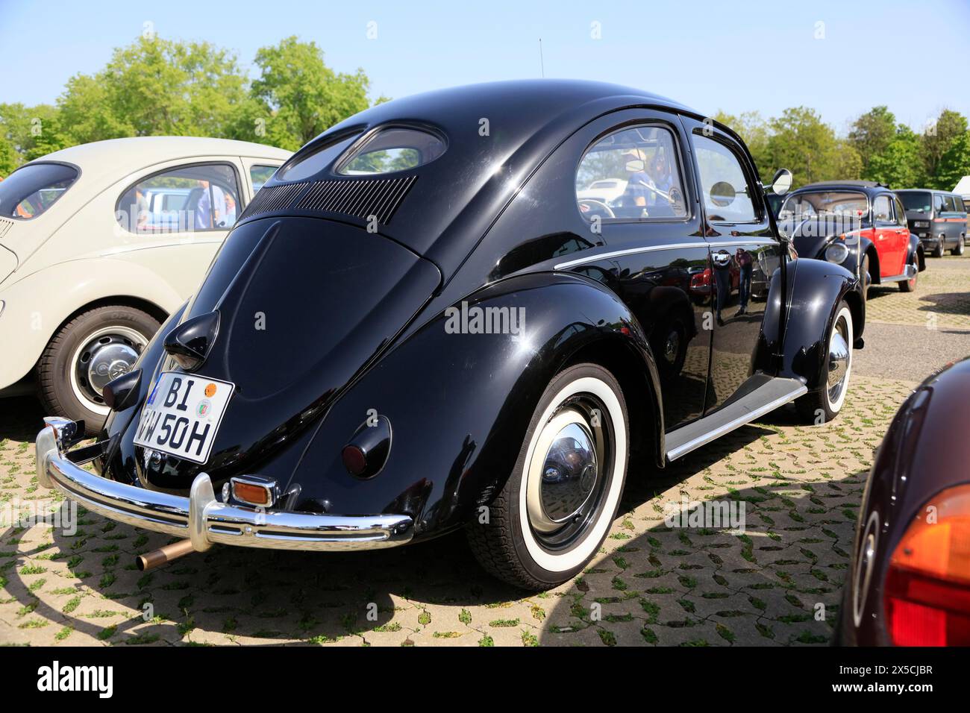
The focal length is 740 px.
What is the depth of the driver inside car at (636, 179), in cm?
354.1
